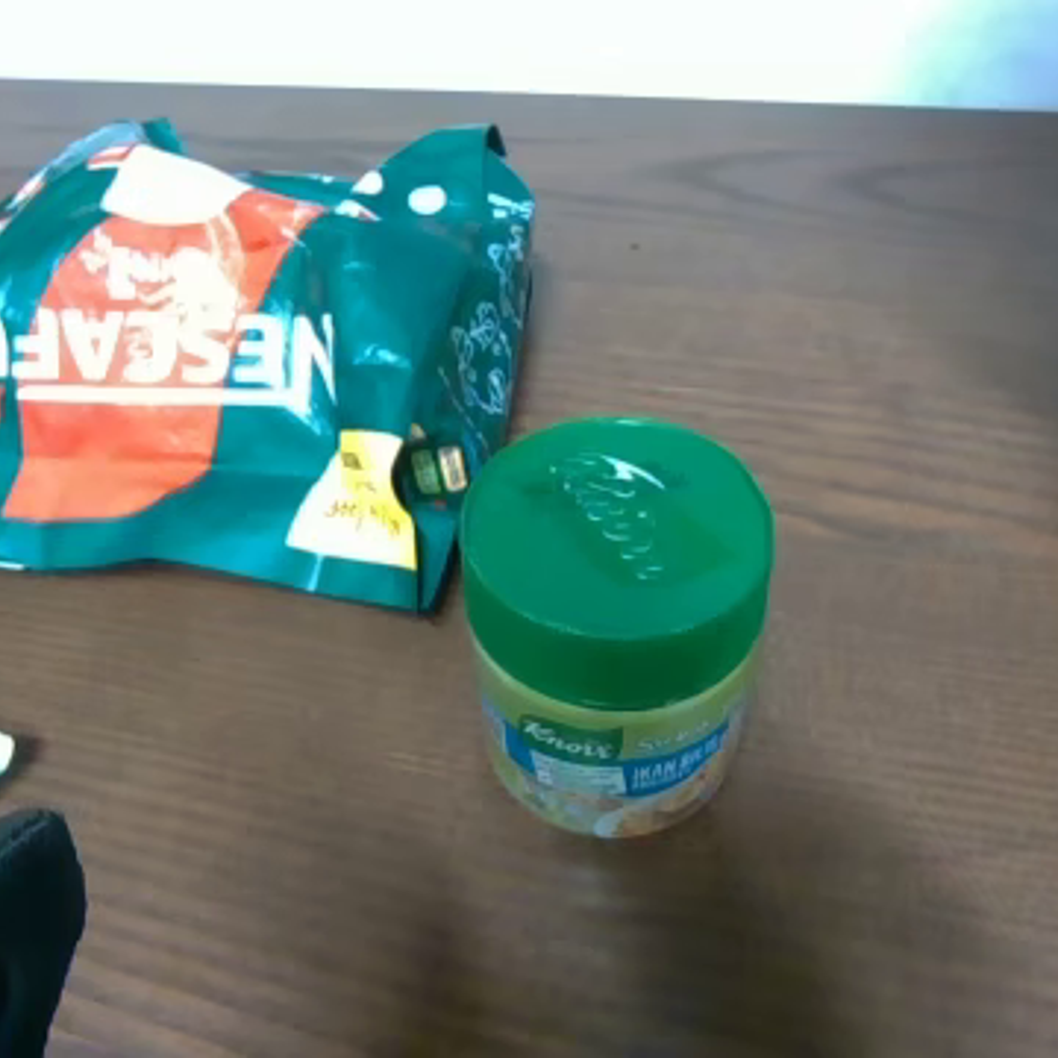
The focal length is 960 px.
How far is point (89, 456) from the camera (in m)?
0.297
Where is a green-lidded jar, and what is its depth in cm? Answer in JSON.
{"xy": [618, 512], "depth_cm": 20.0}
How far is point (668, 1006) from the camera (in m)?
0.209
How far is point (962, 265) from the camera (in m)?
0.421
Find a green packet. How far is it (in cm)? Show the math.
Pixel: (186, 380)
Edge pixels: (157, 559), (199, 164)
Size in pixels = sqrt((199 - 157)**2 + (559 - 164)**2) = 397 px
True size ~ 12.4 cm
Distance = focal length * true size / size in pixels = 960 * 12.4 / 397 = 30.0 cm
